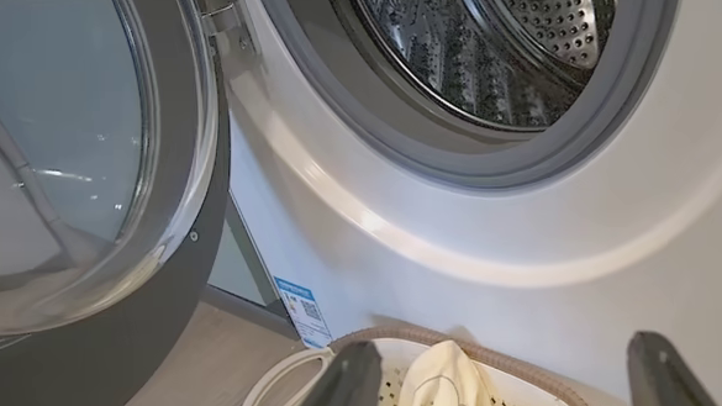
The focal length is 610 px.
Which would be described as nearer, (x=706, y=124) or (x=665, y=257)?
(x=706, y=124)

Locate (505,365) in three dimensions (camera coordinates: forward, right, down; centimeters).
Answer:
(50.6, 12.2, 14.3)

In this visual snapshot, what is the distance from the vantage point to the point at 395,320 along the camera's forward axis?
23.82 inches

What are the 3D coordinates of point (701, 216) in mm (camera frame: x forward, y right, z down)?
(315, 191, 6)

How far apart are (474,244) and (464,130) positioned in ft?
0.304

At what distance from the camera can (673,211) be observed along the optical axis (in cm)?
33.7

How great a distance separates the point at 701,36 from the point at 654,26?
0.025 metres

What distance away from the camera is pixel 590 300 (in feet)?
1.341

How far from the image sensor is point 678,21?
293mm

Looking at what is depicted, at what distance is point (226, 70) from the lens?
56.4cm

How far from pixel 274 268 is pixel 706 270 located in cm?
49.4

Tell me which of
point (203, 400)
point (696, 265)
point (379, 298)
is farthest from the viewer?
point (203, 400)

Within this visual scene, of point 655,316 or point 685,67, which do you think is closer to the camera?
point 685,67

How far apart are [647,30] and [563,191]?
12.8 cm

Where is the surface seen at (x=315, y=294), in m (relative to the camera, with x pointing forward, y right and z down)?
(0.688, -0.051, 0.102)

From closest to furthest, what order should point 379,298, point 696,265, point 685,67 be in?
point 685,67, point 696,265, point 379,298

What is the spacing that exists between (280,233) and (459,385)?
0.258m

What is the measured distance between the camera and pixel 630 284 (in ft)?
1.235

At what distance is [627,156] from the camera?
1.150 feet

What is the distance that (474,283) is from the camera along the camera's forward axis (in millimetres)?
491

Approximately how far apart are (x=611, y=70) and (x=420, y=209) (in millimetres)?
222

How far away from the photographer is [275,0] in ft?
1.613

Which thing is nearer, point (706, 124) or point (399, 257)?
point (706, 124)
